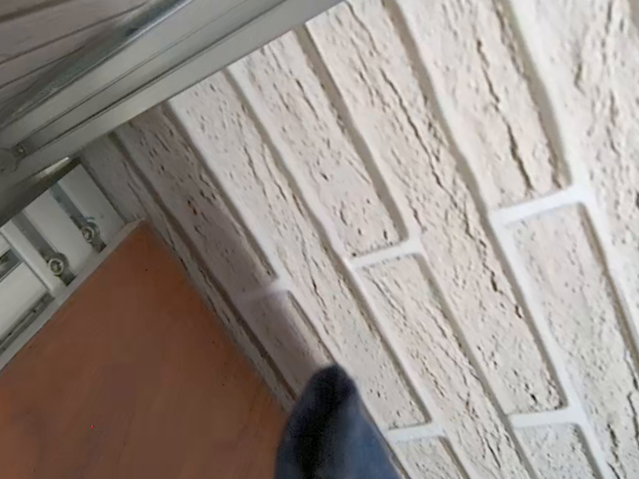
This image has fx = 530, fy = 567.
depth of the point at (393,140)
27.9 centimetres.
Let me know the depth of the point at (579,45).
22.7 centimetres.
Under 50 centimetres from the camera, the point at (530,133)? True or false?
True.
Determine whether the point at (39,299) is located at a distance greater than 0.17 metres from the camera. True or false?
True.
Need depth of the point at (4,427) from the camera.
25.5 centimetres.
